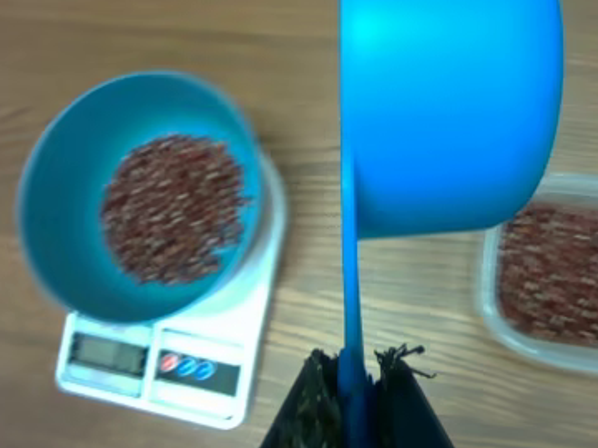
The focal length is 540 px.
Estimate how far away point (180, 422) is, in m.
0.409
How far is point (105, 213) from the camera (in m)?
0.403
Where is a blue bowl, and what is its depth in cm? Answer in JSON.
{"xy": [153, 105], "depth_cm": 38.8}
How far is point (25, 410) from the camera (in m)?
0.426
